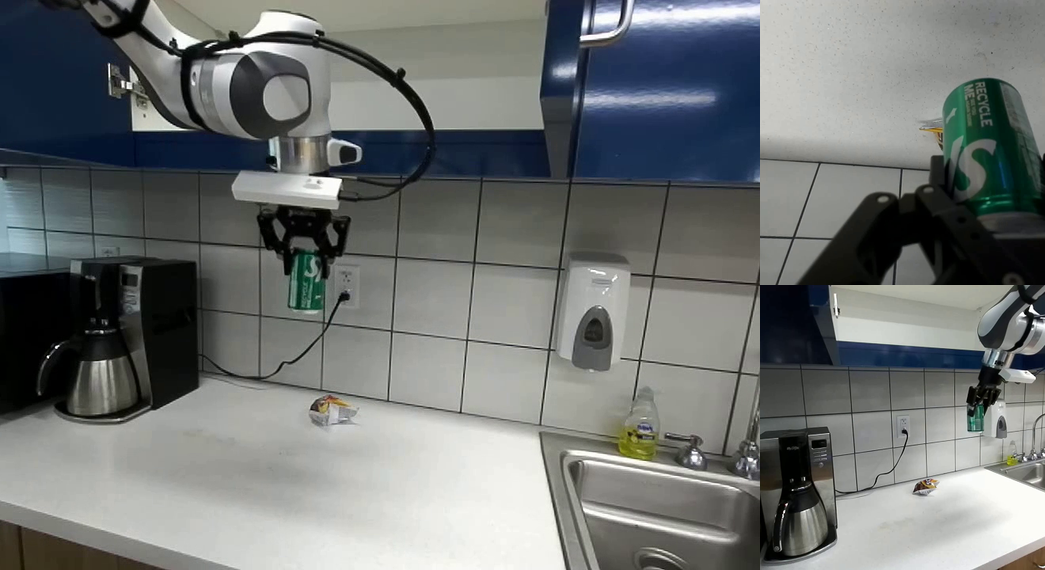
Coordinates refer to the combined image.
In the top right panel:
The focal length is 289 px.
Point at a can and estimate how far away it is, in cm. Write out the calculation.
Position in the image: (990, 130)
Opposite edges: (946, 168), (1038, 150)
Span in pixels = √((1038 - 946)² + (168 - 150)²) = 94 px
Actual span ≈ 5.0 cm
Distance = focal length × actual span / span in pixels = 289 × 5.0 / 94 = 15.4 cm
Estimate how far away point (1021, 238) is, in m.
0.095
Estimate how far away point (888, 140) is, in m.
0.681
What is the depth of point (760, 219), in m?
0.589
